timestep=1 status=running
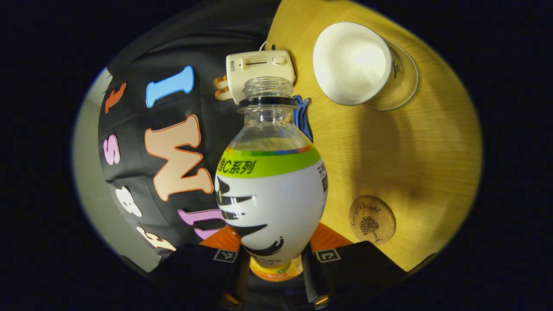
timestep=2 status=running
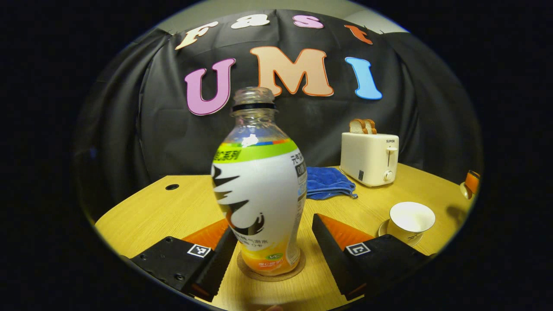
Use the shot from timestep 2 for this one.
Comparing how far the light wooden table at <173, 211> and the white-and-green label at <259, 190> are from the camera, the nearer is the white-and-green label.
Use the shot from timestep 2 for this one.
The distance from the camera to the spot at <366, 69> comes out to 52.0 cm.
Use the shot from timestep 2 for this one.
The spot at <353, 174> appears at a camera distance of 44.3 cm.
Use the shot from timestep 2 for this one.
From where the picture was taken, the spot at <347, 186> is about 35.2 cm away.
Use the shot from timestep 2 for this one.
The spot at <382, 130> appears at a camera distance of 59.1 cm.
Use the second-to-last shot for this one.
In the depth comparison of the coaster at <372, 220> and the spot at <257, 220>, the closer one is the spot at <257, 220>.
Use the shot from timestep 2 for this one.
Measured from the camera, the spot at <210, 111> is 60.8 cm away.
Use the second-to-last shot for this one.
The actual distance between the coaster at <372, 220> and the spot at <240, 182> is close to 19.2 cm.
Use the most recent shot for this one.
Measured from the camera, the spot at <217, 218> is 25.8 cm away.
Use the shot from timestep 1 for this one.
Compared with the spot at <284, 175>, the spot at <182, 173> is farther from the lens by 49.8 cm.
